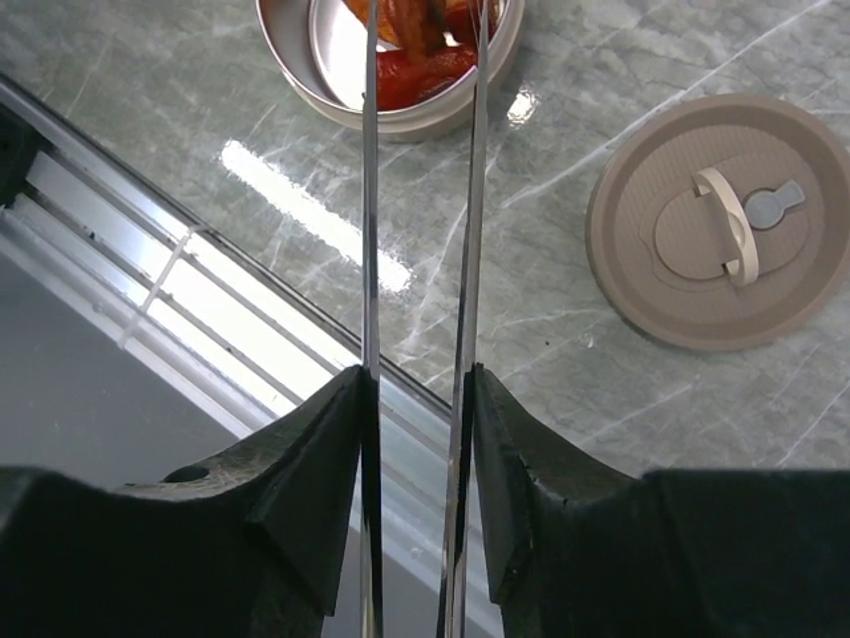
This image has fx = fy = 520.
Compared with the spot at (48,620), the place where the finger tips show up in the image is higher.
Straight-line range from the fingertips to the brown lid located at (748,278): 15.6 cm.
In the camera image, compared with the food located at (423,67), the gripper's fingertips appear lower.
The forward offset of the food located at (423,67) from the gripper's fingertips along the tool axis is 15.8 cm.
